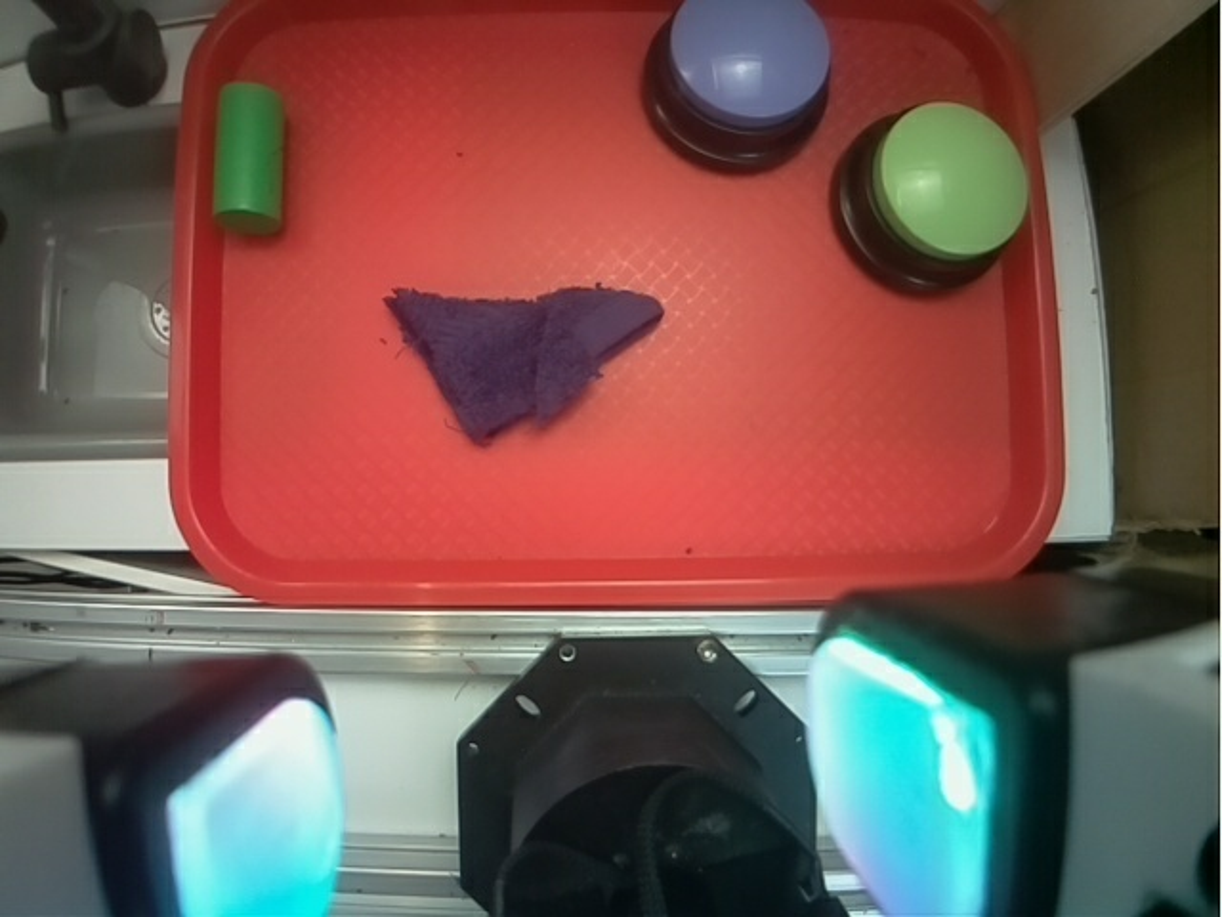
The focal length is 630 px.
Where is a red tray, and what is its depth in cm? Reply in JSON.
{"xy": [613, 516], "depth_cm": 30.9}
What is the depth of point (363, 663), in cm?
30.6
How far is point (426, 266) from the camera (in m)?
0.312
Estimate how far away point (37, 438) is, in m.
0.319
